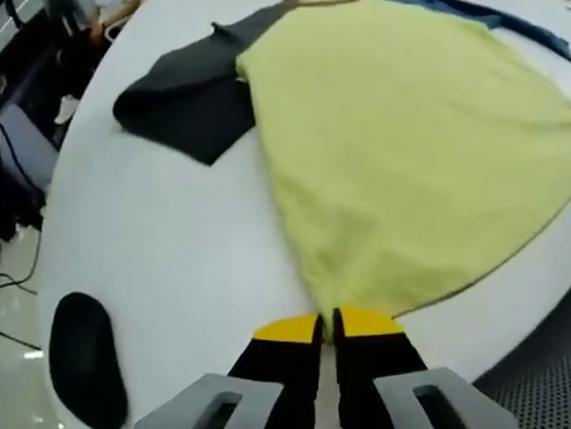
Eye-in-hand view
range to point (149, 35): 38.8 centimetres
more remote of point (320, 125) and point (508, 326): point (320, 125)
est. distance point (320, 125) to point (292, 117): 2.3 centimetres
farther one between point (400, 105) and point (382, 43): point (382, 43)
